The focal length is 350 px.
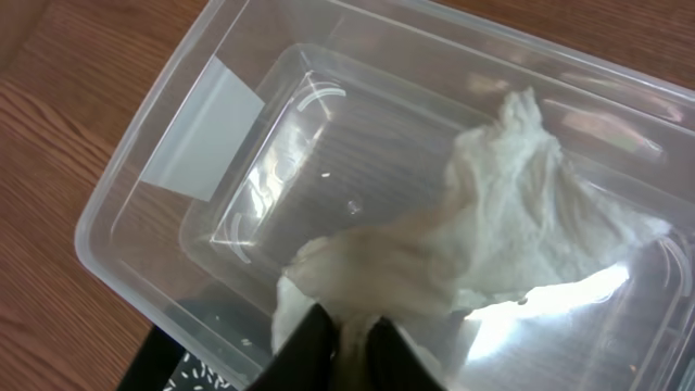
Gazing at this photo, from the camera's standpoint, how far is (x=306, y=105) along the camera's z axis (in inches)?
10.70

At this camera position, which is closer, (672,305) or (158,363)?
(672,305)

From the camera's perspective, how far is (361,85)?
26.2 cm

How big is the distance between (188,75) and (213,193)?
94 mm

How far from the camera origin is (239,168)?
0.874 feet

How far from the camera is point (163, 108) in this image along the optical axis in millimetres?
183

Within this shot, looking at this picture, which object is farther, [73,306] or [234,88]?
[73,306]

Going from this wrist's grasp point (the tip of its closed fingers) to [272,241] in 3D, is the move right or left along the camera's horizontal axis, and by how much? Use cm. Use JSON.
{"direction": "left", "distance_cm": 5.6}

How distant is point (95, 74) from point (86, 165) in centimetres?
9.0

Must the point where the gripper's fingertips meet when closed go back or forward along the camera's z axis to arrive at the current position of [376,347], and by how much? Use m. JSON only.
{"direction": "back", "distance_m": 0.025}

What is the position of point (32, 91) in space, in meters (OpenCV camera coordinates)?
(-0.320, -0.106, 0.353)

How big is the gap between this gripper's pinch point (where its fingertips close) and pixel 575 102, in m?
0.142

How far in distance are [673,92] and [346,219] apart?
18.4cm

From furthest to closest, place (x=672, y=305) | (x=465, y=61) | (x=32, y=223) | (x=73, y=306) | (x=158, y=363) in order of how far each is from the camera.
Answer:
(x=32, y=223)
(x=73, y=306)
(x=158, y=363)
(x=672, y=305)
(x=465, y=61)

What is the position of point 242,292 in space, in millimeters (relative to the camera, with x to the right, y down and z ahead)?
(-78, 71, 260)

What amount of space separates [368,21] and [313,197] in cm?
12.7

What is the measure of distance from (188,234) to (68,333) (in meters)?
0.141

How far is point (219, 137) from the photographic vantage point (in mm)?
232

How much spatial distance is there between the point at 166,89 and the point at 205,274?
141mm

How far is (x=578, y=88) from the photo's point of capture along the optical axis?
0.149 m

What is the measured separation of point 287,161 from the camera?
0.269m

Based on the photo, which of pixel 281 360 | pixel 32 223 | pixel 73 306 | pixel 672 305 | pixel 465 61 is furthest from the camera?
pixel 32 223

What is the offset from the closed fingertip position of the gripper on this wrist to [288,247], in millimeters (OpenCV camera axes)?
(-43, 4, 165)

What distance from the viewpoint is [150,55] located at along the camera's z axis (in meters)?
0.325

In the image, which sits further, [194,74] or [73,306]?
[73,306]

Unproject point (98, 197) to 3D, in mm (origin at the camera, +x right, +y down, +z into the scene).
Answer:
(-131, 0, 183)

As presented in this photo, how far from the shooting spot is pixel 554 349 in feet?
0.699
